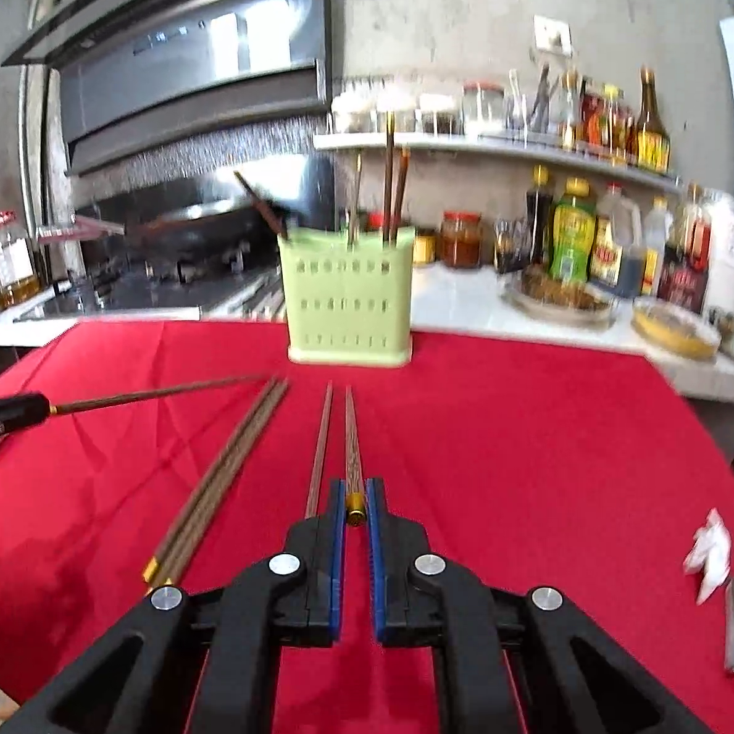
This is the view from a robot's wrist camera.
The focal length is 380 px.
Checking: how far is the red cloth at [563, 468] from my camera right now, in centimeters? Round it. 27 centimeters
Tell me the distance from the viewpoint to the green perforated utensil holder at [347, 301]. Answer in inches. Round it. 15 inches
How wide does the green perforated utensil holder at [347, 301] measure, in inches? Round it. 5 inches
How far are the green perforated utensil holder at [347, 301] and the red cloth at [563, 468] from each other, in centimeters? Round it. 26 centimeters
